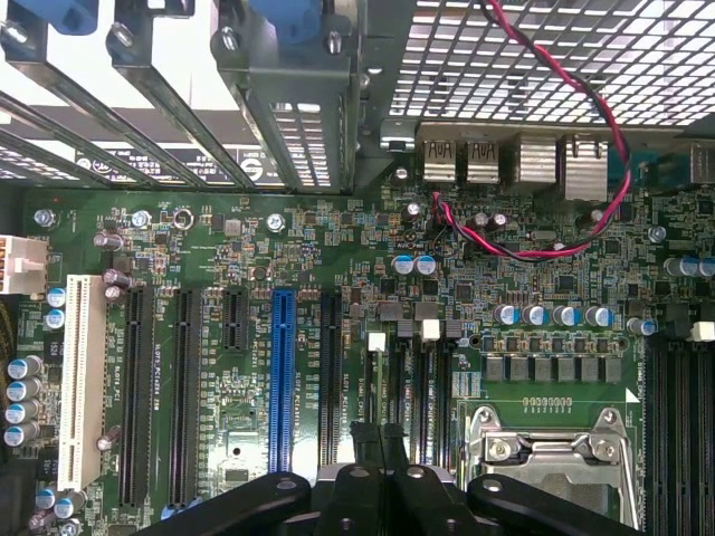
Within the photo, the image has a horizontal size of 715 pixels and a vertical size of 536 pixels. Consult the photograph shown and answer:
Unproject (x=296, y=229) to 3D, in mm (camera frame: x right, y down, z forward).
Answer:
(-27, -19, 195)

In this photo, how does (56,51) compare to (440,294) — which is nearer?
(56,51)

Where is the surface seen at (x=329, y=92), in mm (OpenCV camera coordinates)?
(-6, -39, 93)

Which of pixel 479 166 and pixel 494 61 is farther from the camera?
pixel 479 166

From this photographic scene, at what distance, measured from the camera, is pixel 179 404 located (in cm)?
18.9

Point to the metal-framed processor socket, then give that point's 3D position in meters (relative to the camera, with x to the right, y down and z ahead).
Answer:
[547, 447], at (0.083, 0.075, 0.188)

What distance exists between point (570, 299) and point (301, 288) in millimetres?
121

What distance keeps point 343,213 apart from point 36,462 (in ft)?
0.555

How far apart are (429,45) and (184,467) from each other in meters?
0.185

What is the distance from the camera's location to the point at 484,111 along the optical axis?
154 millimetres

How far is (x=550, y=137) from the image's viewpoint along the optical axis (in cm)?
17.0

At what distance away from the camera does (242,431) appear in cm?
19.0

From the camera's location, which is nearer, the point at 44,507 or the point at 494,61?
the point at 494,61

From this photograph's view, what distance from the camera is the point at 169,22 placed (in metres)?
0.086

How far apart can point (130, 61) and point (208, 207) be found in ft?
0.359

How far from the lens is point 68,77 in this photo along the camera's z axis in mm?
94

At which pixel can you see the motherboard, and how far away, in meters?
(223,241), 0.194 meters

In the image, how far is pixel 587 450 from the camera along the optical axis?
0.190m

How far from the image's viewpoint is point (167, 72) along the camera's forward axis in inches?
3.60
